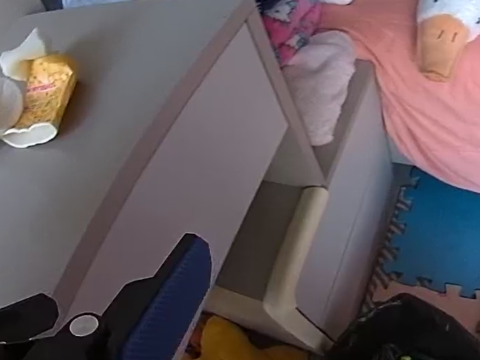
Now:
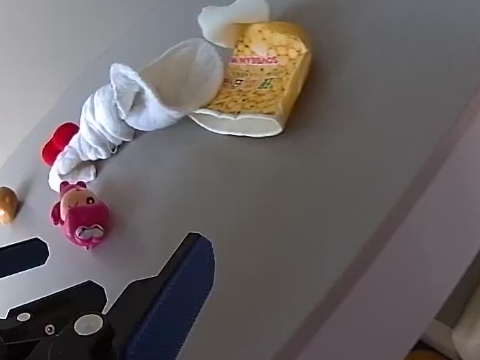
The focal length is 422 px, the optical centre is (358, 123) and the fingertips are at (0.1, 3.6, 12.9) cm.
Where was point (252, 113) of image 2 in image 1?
[38, 124]
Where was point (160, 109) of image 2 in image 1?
out of view
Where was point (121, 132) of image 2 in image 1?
out of view
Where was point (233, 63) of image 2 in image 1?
[28, 93]
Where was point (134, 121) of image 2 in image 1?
out of view
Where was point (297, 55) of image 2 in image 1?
[66, 77]
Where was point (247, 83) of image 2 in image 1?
[38, 105]
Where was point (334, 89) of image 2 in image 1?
[95, 98]
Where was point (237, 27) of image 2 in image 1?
[26, 64]
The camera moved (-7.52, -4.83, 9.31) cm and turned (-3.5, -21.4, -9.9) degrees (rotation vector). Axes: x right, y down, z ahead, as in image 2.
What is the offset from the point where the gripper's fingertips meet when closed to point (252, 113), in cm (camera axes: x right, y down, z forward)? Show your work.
Match in image 1: (38, 124)
Lens distortion: too large to triangulate
Estimated depth: about 25.8 cm
Right of the camera = (x - centre x) * depth / focal length = (252 - 358) * 25.8 / 422 = -6.5 cm
Down from the camera = (y - centre y) * depth / focal length = (113 - 123) * 25.8 / 422 = -0.6 cm
From the fingertips = (right, down, depth) - fingertips = (-6.5, -0.6, 25.8) - (0.1, 3.6, 12.9) = (-6.6, -4.2, 12.9) cm
Between the fingers? no
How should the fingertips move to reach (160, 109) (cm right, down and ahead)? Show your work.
Match in image 1: out of view, so can't triangulate
Estimated depth: about 26.5 cm
Right of the camera: about -13.5 cm
Down from the camera: about -1.0 cm
From the fingertips = (right, down, depth) - fingertips = (-13.5, -1.0, 26.5) - (0.1, 3.6, 12.9) = (-13.6, -4.6, 13.6) cm
Between the fingers? no
